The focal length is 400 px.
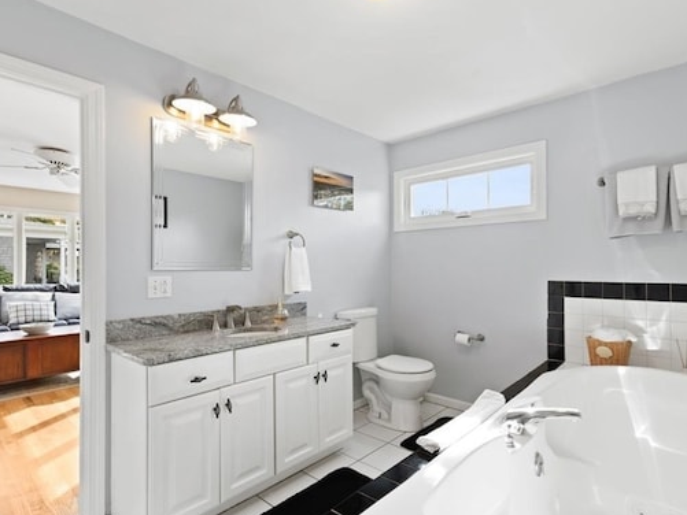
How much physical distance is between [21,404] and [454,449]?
383 cm

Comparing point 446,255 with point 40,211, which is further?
point 40,211

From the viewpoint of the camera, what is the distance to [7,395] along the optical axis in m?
3.68

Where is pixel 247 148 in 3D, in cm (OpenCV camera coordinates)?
(-60, -68, 250)

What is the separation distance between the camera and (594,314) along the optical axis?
2.47 metres

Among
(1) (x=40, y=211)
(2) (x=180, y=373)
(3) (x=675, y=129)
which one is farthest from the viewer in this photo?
(1) (x=40, y=211)

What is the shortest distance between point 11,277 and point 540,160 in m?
7.12

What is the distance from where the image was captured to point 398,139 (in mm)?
3463

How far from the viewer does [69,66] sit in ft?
5.94

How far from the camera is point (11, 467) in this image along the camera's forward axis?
7.72ft

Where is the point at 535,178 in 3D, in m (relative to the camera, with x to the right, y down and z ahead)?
(1.34, -0.55, 2.74)

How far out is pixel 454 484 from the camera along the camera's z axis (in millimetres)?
1239

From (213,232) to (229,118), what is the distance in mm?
658

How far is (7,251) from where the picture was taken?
5.87m

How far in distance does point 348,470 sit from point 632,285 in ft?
6.61

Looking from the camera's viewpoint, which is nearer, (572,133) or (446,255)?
(572,133)

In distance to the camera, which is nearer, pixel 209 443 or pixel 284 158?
pixel 209 443

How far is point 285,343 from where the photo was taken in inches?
83.6

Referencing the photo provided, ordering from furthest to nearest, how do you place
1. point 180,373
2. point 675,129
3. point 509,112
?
point 509,112 → point 675,129 → point 180,373

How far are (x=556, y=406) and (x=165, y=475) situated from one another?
178 cm

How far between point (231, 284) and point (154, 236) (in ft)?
1.74

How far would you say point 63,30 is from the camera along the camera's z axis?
1.80 m

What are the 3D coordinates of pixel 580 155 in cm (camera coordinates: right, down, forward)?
(154, -66, 255)
